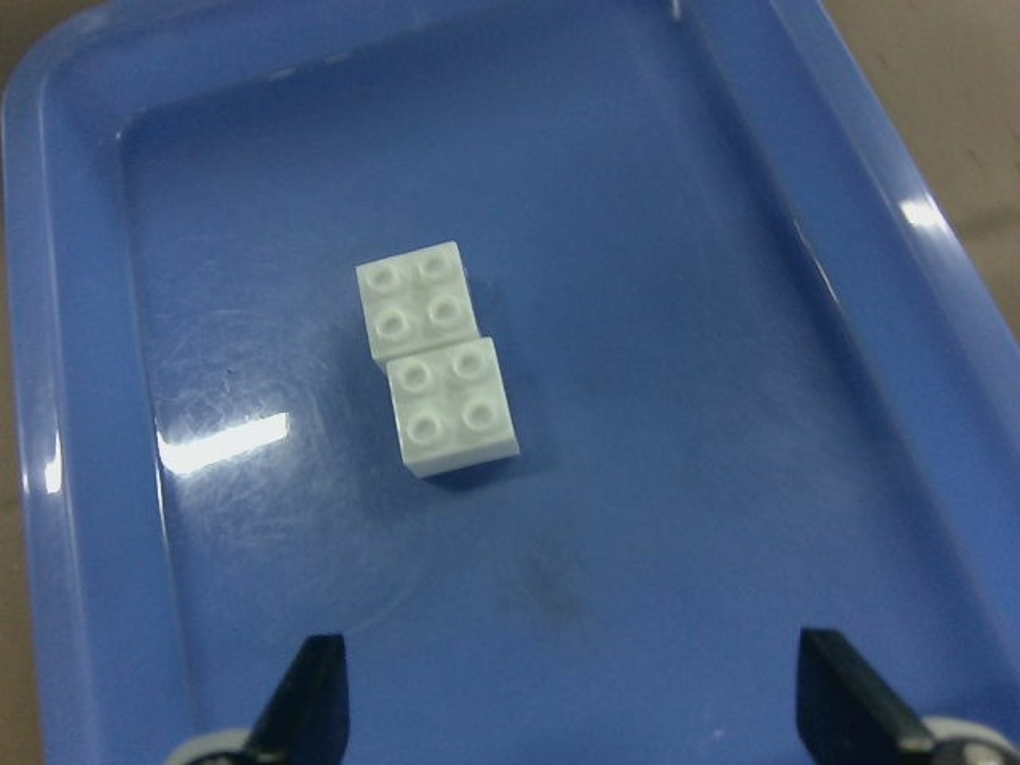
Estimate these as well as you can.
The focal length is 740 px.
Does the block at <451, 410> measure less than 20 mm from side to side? No
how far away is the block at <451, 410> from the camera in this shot 209 mm
